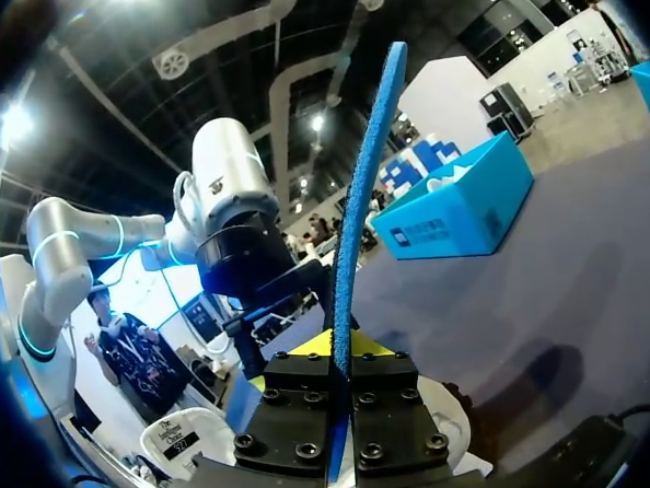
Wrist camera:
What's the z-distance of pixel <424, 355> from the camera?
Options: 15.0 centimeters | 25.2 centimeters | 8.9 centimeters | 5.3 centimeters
25.2 centimeters
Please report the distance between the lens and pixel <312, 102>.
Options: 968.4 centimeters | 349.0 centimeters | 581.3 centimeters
581.3 centimeters
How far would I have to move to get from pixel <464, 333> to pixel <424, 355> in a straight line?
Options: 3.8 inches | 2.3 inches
2.3 inches
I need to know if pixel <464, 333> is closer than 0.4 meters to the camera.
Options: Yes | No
Yes
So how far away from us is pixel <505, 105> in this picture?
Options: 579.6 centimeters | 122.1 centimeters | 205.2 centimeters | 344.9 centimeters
344.9 centimeters
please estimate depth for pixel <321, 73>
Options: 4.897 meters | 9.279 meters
4.897 meters
